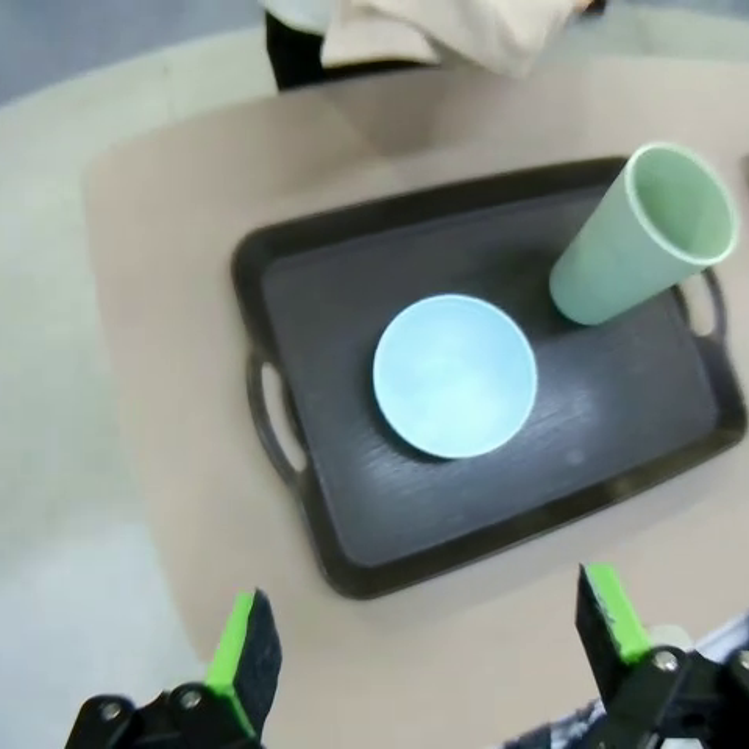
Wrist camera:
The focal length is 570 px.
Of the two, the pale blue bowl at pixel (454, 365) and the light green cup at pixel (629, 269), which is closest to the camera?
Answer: the light green cup
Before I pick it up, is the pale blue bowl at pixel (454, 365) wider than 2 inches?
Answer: yes
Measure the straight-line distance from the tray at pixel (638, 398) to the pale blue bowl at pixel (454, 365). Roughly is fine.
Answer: about 8 inches
